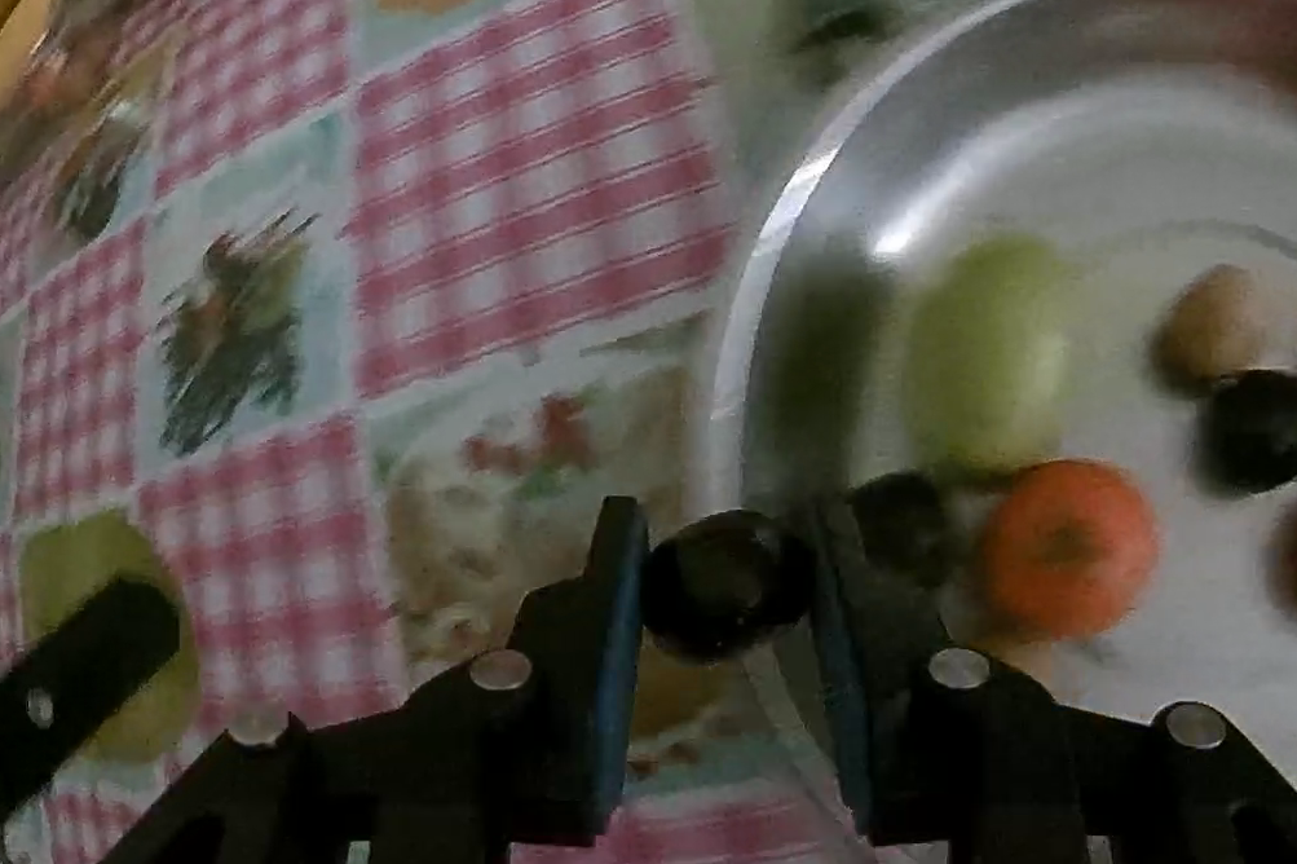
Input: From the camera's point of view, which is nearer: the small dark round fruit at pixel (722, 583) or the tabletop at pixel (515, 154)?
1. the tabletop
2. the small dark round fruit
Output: 2
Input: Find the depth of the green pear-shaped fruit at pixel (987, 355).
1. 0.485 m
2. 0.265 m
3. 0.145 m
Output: 3
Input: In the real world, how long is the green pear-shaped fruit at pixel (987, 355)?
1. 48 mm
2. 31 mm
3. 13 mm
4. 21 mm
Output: 1
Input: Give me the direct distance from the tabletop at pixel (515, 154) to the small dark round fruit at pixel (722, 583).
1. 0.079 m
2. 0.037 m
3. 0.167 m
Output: 3
